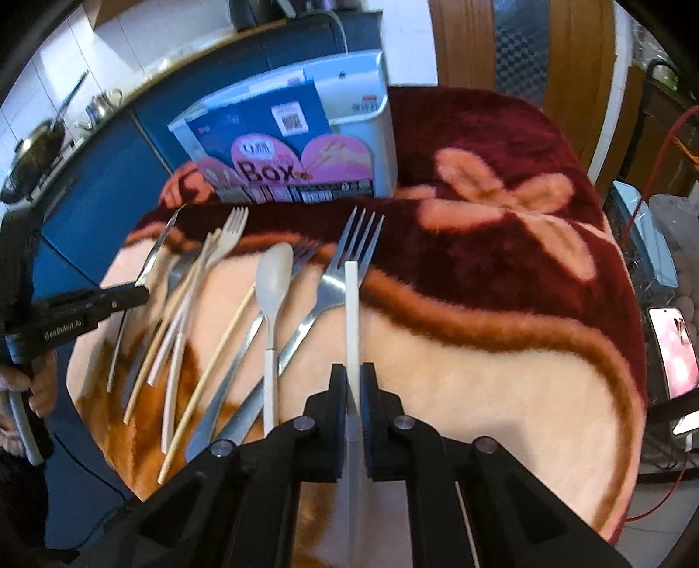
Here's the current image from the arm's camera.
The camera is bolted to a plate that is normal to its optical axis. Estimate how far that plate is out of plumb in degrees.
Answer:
56
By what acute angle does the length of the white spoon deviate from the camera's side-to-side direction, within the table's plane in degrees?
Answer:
89
